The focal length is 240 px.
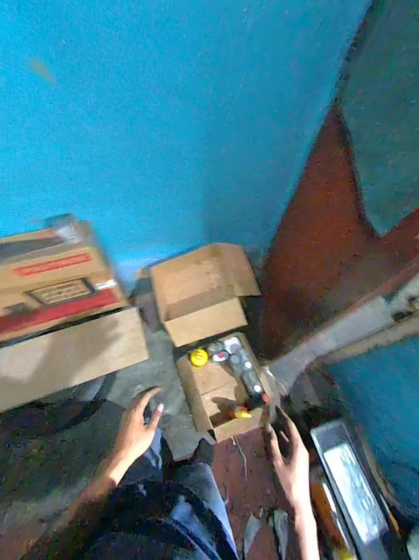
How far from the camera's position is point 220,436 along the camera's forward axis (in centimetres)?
128.5

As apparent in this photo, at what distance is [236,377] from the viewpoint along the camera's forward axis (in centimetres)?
136.7

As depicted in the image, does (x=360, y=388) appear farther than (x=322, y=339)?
No

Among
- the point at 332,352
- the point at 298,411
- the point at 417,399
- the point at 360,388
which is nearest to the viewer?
the point at 417,399

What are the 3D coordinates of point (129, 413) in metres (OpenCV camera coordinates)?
(-0.169, 0.282, 0.511)

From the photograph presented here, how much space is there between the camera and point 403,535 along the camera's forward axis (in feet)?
2.812

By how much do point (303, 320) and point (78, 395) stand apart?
1210 millimetres

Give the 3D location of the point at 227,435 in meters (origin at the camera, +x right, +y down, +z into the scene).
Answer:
(0.096, 0.828, 1.287)

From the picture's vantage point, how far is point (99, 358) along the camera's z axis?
132.8 centimetres

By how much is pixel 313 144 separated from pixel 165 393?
1485 mm

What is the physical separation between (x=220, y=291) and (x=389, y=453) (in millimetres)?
1018

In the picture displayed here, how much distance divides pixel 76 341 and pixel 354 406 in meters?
1.445

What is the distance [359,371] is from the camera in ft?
3.658

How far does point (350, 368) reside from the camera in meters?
1.173

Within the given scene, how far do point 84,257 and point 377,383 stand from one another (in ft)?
4.580

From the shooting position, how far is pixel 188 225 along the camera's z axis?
138.2 cm

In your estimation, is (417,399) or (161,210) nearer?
(417,399)

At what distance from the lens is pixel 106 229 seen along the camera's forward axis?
44.54 inches

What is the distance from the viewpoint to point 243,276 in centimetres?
138.3

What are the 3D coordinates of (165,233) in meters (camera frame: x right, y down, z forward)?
(-0.250, -0.263, 1.361)

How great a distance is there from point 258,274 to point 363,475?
934 mm

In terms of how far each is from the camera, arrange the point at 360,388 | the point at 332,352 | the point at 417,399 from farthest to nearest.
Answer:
the point at 332,352
the point at 360,388
the point at 417,399
